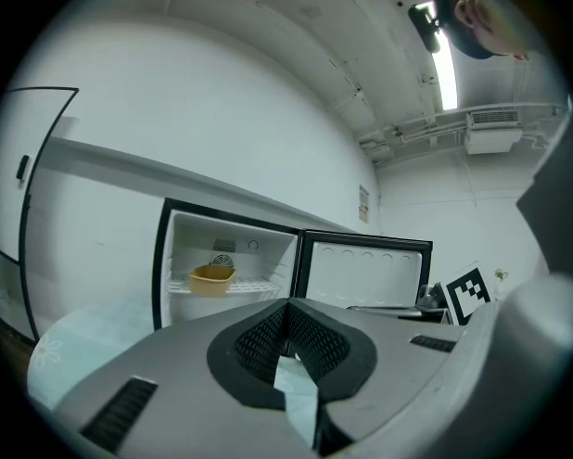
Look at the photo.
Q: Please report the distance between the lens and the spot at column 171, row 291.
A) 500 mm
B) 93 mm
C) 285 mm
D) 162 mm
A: C
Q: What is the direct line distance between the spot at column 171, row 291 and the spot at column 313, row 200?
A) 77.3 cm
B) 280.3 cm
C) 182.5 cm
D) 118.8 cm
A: D
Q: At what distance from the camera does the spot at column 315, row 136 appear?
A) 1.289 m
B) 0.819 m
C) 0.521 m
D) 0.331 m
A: A
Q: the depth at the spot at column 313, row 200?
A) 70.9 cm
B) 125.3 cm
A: B
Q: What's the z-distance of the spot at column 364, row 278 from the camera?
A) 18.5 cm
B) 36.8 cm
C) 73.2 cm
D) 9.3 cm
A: B
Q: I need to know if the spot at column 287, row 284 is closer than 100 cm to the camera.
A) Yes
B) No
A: A
